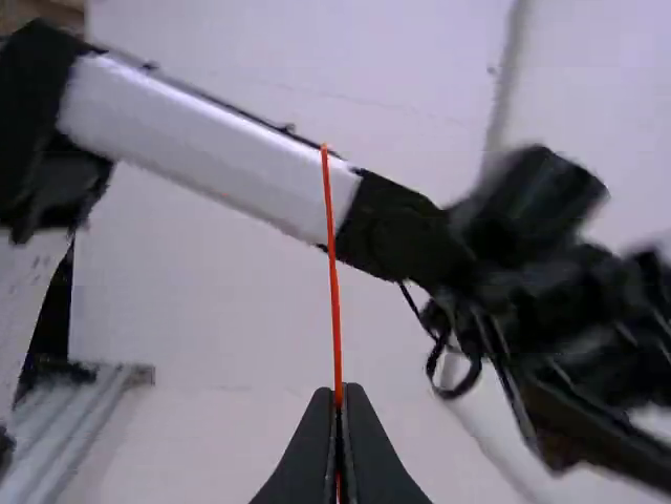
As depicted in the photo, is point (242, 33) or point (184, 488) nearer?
point (184, 488)

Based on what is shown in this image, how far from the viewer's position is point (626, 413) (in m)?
0.165

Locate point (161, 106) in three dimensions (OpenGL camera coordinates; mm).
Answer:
(-103, 88, -240)

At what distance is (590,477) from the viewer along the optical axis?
561 mm

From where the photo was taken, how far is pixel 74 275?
2.457 feet

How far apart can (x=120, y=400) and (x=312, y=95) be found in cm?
65.8

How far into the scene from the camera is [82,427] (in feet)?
1.932

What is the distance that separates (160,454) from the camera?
2.007 ft

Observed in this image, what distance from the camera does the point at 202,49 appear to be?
73.2 centimetres

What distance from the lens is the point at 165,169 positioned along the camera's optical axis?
24.8 centimetres

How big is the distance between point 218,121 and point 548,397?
22.1cm

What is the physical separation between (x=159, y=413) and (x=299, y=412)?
25.0cm

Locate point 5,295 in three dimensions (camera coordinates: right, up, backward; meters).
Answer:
(-0.217, -0.025, -0.266)

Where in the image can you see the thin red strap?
(332, 273)

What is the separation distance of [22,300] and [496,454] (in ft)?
2.513

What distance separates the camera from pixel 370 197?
0.244 metres

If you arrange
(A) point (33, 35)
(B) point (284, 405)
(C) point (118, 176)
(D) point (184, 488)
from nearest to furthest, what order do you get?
(A) point (33, 35) < (D) point (184, 488) < (C) point (118, 176) < (B) point (284, 405)

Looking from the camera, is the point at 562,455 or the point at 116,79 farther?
the point at 116,79
